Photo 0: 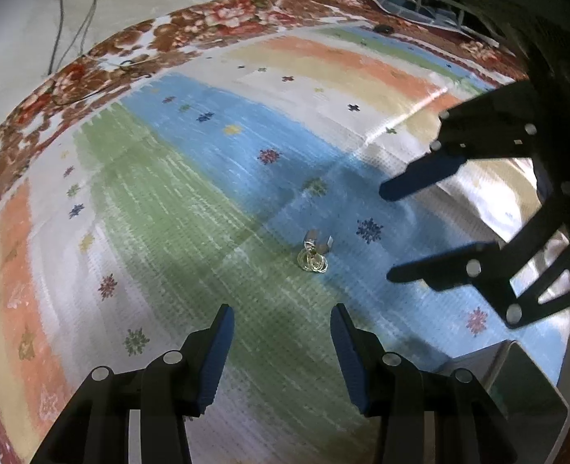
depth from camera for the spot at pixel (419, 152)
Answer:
246 mm
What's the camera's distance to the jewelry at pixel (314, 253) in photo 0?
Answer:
184 mm
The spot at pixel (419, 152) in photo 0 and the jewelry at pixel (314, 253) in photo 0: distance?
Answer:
178 mm
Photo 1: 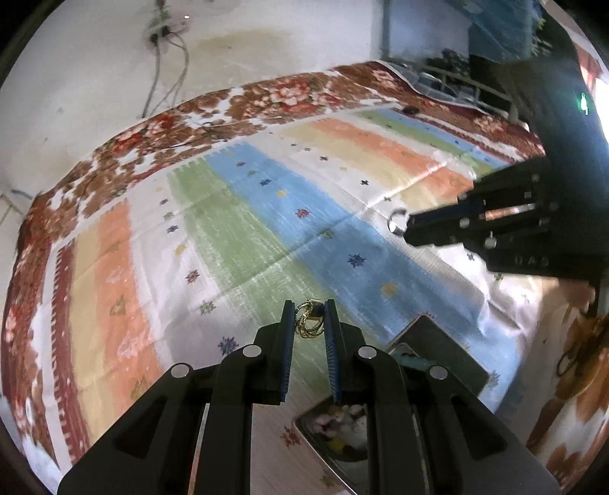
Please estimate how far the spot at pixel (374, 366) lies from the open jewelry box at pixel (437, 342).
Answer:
132 mm
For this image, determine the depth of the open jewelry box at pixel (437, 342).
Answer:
162 mm
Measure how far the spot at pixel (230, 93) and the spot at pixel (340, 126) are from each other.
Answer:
488 mm
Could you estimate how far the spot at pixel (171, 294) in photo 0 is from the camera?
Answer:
169 mm
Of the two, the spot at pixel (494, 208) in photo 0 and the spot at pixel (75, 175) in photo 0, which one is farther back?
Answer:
the spot at pixel (75, 175) in photo 0
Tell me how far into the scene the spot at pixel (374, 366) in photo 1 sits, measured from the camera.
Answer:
69 mm
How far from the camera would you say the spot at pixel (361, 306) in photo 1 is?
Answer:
259 mm
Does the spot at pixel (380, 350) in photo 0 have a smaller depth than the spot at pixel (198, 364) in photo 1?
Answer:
yep
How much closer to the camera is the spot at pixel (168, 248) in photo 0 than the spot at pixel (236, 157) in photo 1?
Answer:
315 mm
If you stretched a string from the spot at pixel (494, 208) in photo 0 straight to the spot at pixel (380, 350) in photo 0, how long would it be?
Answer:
233 mm
